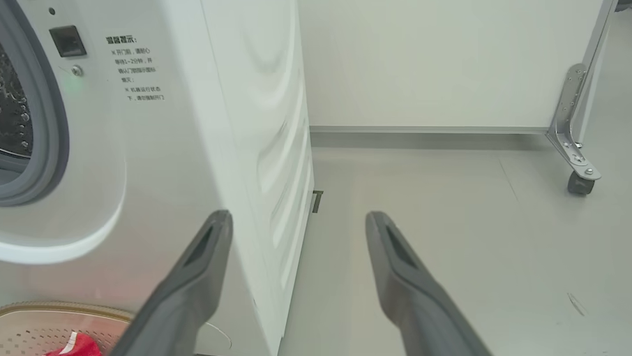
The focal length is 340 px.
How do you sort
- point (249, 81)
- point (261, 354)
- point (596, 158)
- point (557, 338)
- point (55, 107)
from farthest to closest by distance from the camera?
1. point (596, 158)
2. point (557, 338)
3. point (261, 354)
4. point (249, 81)
5. point (55, 107)

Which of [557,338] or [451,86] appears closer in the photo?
[557,338]

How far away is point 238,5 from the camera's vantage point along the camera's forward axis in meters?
0.350

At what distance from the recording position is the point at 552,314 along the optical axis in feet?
1.860

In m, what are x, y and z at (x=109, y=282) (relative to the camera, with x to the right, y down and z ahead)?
(-0.264, 0.131, 0.401)

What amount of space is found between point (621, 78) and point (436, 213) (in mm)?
1121

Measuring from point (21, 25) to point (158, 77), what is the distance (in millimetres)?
125

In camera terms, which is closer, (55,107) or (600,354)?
(55,107)

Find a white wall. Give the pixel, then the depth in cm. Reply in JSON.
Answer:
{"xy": [432, 28], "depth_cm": 82.6}

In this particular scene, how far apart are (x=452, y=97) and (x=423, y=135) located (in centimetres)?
20.7

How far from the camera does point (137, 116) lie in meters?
0.262

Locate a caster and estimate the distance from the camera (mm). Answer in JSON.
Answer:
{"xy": [579, 183], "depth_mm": 795}

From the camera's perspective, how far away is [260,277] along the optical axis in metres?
0.415

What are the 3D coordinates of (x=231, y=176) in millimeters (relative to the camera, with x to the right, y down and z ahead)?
(-82, -2, 324)

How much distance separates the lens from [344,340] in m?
0.544

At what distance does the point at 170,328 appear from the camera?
0.065 meters

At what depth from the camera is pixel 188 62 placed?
0.811ft

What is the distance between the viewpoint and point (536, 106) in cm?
89.3

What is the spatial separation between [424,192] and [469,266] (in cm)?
24.2

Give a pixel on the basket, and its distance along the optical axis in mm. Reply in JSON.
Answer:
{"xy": [49, 329], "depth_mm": 458}
